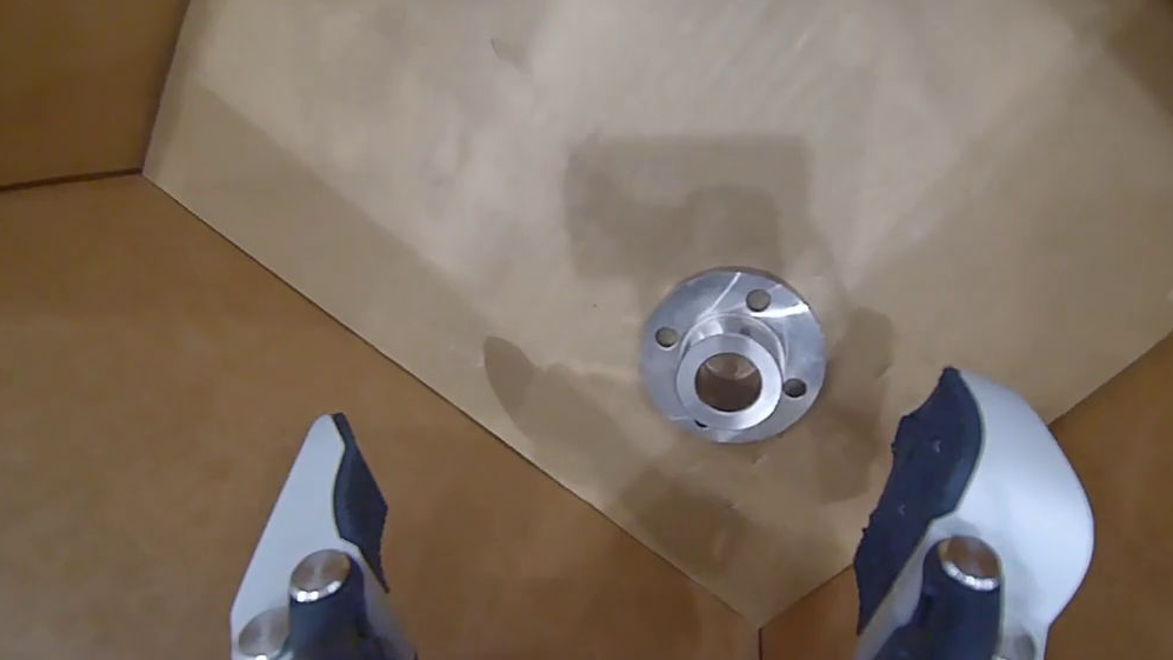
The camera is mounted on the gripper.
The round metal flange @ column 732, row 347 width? 56 millimetres
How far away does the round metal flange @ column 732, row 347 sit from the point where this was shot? 165 millimetres
